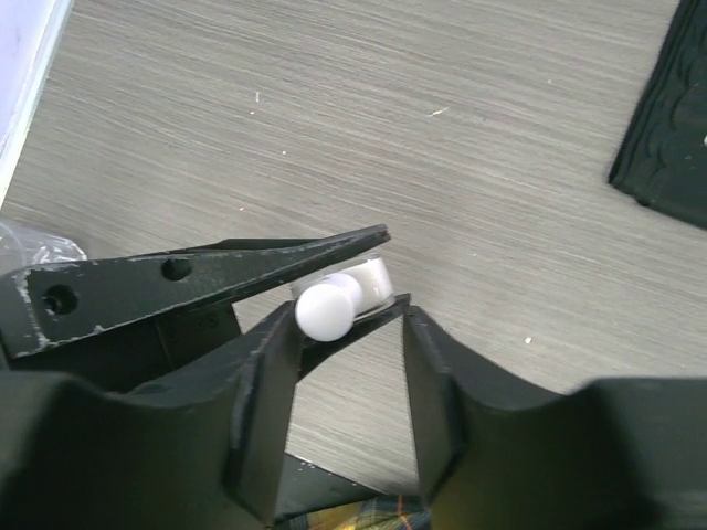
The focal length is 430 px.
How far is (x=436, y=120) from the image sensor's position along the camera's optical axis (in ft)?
1.411

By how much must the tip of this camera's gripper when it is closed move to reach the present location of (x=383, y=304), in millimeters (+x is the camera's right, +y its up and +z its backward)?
(13, 3, -10)

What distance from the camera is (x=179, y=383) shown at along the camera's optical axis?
7.9cm

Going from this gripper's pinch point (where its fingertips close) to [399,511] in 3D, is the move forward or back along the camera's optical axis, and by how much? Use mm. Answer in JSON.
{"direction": "forward", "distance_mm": 227}

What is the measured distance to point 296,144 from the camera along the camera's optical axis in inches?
17.52

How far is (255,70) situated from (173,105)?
97mm

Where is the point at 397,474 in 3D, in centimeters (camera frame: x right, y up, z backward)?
(4.1, -20.5, -42.0)

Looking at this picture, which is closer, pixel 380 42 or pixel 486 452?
pixel 486 452

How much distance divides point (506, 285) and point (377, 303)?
295 millimetres

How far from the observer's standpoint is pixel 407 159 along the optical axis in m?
0.432

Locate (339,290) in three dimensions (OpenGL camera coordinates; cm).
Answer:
(-0.4, -0.7, -11.9)

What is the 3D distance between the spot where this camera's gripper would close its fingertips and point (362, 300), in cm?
0.8

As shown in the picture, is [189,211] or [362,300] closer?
[362,300]

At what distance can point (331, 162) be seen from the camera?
0.440 meters

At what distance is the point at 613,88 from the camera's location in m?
0.412

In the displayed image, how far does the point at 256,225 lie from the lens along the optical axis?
44.6 centimetres

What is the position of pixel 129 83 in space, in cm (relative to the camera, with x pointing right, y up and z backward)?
(-24.7, 19.9, -46.9)

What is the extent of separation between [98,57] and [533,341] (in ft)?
1.804

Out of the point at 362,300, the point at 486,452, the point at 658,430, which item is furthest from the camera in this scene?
the point at 362,300

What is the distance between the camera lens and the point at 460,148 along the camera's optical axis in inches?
16.79

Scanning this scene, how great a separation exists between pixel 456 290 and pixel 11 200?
0.497m

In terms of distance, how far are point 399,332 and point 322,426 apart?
0.399ft

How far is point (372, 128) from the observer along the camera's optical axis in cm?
43.7

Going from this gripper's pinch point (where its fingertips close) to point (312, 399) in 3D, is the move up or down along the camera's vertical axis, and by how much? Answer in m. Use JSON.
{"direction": "down", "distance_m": 0.117}

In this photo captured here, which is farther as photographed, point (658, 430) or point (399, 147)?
point (399, 147)

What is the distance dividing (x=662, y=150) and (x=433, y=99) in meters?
0.217

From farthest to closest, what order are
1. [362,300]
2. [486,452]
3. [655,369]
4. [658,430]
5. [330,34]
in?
[330,34] → [655,369] → [362,300] → [486,452] → [658,430]
